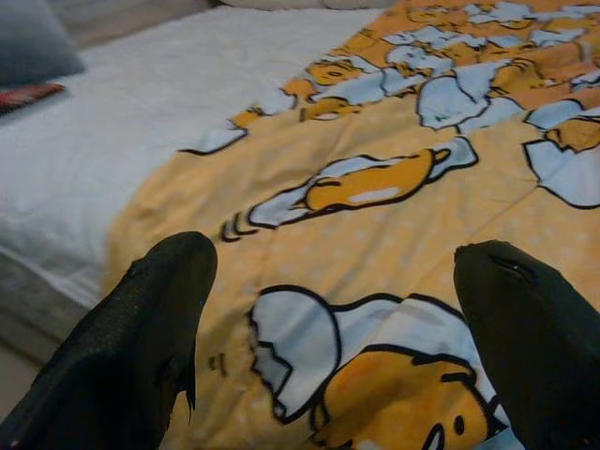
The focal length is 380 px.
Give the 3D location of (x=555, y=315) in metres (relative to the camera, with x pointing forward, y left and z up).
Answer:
(0.065, -0.043, -0.015)

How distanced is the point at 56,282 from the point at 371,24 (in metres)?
0.893

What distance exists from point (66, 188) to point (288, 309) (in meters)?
0.377

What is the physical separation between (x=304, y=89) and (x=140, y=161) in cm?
28.3

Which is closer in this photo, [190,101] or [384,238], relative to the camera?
[384,238]

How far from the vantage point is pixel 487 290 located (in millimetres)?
86

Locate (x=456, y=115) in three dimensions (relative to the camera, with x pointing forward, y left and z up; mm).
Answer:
(523, -206, 153)

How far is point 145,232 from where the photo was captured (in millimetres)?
389

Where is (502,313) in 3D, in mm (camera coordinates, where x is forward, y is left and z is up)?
(79, -41, -18)

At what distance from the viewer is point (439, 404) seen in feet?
0.900

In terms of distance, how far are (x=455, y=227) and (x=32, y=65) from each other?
0.955 meters

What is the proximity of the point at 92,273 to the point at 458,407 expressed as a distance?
41.5 centimetres

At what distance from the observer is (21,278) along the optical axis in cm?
54.5

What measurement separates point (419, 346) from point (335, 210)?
15.0cm

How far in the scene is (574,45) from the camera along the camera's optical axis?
0.724 m

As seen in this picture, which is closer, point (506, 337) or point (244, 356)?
point (506, 337)

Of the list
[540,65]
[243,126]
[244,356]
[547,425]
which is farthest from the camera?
[540,65]

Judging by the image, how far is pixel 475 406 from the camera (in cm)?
26.5

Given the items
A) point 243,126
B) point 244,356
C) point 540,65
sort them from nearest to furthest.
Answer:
point 244,356, point 243,126, point 540,65

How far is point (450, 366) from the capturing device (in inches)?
10.84

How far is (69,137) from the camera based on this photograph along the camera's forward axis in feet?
1.989

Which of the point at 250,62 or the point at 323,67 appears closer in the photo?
the point at 323,67

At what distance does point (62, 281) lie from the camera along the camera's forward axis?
480 mm
